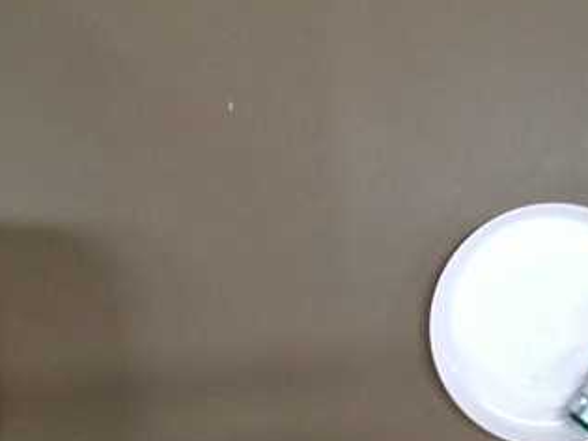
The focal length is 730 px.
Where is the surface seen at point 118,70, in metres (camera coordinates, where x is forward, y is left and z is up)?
(0.595, 0.135, 0.116)

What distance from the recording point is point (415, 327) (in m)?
0.551

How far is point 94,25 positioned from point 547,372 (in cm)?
44.5

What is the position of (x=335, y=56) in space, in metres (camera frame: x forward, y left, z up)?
(0.571, -0.033, 0.125)

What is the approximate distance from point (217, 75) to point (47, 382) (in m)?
0.277

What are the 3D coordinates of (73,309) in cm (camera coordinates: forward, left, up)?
(59.0, 17.3, -7.1)

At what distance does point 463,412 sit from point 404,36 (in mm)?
294

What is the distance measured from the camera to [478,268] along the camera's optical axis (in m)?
0.543

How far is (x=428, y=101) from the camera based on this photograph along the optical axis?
0.559 meters

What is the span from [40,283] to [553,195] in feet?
1.341

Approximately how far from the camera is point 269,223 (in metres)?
0.571

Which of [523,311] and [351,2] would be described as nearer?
[523,311]

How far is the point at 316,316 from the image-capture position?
56.2 cm

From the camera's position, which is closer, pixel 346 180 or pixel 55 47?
pixel 346 180

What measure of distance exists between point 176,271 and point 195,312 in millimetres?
35

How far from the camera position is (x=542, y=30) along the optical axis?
54.9cm

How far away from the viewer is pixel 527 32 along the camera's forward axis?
1.807 feet

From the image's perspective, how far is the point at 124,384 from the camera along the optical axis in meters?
0.581

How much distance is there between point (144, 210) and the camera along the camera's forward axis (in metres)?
0.586

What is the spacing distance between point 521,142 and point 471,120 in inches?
1.67

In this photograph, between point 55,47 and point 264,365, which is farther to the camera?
point 55,47
